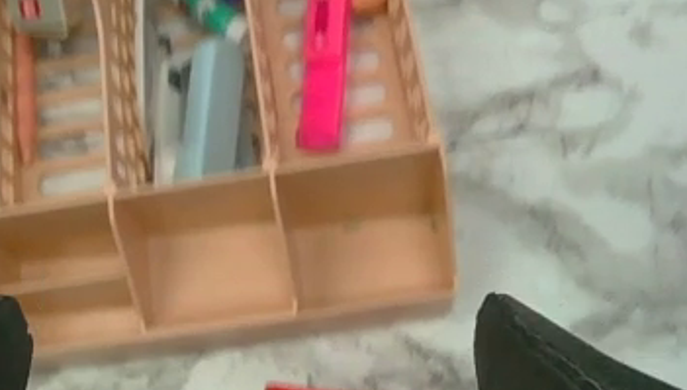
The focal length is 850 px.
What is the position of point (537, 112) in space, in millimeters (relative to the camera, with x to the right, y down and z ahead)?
(112, -48, 509)

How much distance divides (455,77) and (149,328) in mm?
234

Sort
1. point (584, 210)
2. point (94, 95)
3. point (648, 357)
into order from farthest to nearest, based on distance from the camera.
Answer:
point (94, 95)
point (584, 210)
point (648, 357)

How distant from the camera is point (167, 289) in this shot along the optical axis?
0.462 metres

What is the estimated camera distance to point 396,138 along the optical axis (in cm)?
50.4

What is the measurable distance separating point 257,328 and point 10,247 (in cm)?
14.1

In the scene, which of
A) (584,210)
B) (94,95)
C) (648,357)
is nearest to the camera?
(648,357)

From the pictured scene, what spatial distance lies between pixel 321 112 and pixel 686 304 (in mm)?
224

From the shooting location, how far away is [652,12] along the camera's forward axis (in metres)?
0.528

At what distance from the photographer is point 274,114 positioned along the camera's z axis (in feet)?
1.634

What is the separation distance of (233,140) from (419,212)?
0.367ft

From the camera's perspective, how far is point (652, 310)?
46.2 centimetres

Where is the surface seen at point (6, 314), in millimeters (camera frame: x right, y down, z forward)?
(-55, 19, 134)

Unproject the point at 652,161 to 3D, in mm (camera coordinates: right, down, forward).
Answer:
(173, -19, 494)

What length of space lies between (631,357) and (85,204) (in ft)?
0.955

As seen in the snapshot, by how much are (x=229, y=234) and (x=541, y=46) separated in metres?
0.221

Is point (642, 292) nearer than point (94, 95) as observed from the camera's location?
Yes

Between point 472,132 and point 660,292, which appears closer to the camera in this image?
point 660,292

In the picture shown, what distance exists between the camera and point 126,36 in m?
0.496

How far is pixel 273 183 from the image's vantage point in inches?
16.10

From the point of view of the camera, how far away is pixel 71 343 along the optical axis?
0.448 meters

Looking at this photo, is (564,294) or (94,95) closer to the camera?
(564,294)

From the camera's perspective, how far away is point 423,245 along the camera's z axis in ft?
1.569
